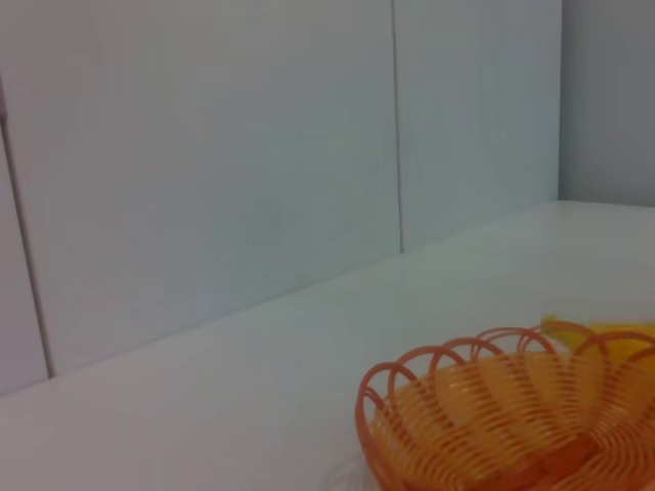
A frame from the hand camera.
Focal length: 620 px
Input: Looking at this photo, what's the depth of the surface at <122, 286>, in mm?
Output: It's 473 mm away.
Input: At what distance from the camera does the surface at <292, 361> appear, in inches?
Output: It's 17.6 in away.
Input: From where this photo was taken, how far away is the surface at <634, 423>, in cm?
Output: Estimated at 32.1 cm.
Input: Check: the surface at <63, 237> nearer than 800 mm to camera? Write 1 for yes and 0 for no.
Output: 1
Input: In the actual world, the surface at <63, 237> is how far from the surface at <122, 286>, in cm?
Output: 5.9 cm or so.
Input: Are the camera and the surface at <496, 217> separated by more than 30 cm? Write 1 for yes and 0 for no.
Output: 1
